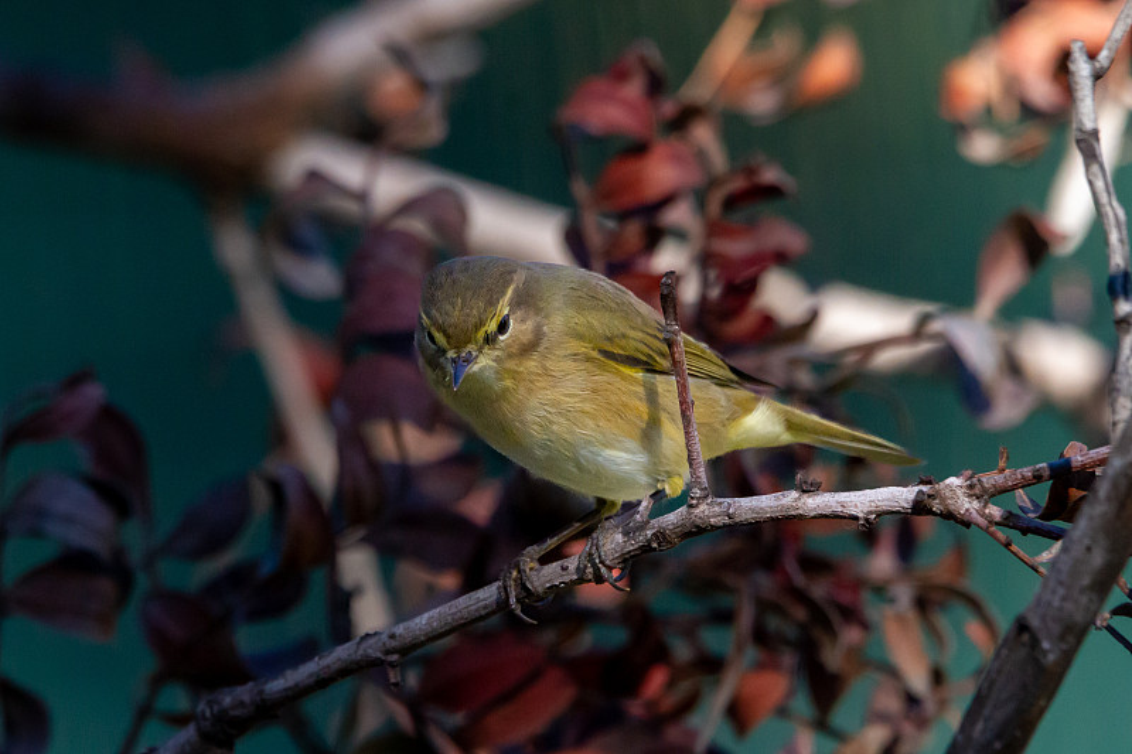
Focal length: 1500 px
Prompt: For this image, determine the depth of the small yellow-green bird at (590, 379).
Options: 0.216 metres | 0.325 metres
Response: 0.325 metres

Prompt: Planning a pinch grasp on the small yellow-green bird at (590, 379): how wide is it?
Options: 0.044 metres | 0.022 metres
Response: 0.044 metres

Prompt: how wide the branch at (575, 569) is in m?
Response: 0.008 metres.

